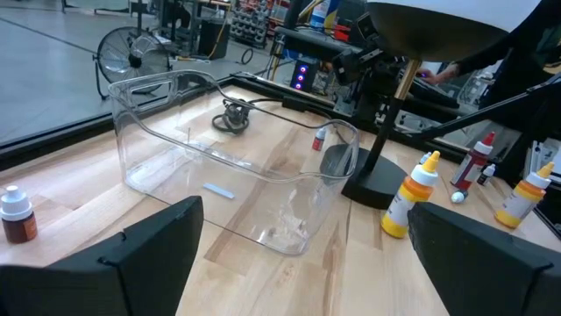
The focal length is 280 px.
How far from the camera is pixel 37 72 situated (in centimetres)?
213.9

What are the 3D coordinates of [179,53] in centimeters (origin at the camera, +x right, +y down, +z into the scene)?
(-119.6, -123.2, 325.7)

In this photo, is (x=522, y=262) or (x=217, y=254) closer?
(x=522, y=262)

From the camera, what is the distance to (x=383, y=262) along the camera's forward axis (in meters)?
0.344

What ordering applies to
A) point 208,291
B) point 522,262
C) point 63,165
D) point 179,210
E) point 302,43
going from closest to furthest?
point 522,262
point 179,210
point 208,291
point 63,165
point 302,43

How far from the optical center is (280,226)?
0.980 ft

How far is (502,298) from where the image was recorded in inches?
2.66

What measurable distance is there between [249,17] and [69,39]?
183.3cm

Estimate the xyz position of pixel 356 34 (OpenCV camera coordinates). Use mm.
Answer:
(148, -255, 571)

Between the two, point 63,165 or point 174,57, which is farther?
point 174,57

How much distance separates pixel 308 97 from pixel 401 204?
58.0cm

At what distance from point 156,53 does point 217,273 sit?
233.0 cm

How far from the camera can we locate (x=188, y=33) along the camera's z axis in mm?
3309

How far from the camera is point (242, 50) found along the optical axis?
3690 millimetres

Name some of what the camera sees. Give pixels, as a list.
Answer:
- clear tray (237, 166)

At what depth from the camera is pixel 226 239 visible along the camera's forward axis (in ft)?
1.008

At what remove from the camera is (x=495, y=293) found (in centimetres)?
6.9

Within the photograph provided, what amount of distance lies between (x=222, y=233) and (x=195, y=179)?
67 millimetres
